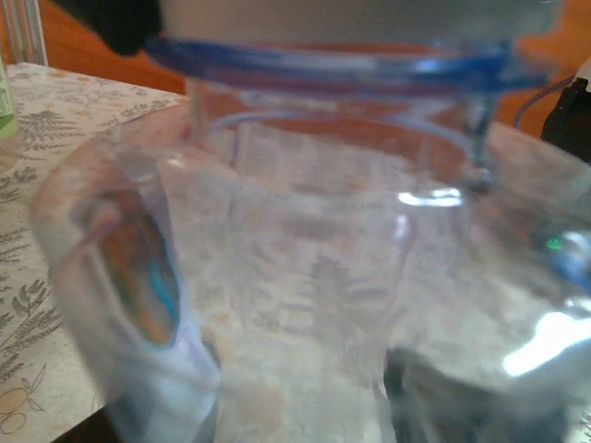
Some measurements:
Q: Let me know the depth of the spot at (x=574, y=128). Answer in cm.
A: 31.4 centimeters
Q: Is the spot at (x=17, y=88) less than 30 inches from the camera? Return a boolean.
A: true
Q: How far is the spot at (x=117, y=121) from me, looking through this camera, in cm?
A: 44.4 centimeters
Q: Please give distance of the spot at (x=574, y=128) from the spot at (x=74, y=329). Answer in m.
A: 0.409 meters
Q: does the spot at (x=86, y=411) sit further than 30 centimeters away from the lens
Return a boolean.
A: false
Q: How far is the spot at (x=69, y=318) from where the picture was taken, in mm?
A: 192 millimeters
